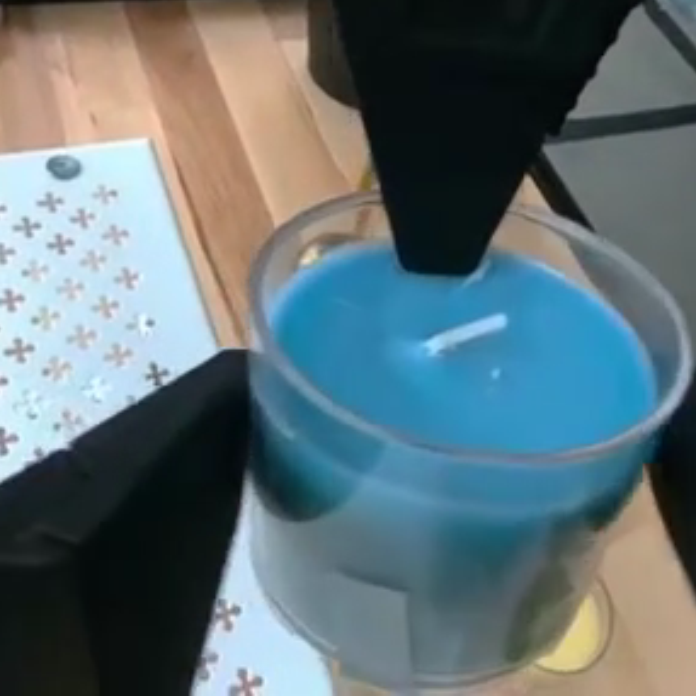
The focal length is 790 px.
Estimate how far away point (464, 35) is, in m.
0.091
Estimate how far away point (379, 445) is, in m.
0.080
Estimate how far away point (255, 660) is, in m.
0.179
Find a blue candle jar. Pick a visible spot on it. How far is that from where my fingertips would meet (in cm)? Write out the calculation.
Where the fingertips would meet: at (450, 403), depth: about 11.0 cm
Blue candle jar: at (464, 401), depth: about 9.5 cm
Ahead = object depth - fingertip depth = 9.5 - 11.0 = -1.5 cm
Right of the fingertips: about 0.0 cm
Down from the fingertips: about -0.3 cm
Straight-line distance = sqrt(ahead^2 + right^2 + down^2) = sqrt((-1.5)^2 + 0.0^2 + (-0.3)^2) = 1.5 cm
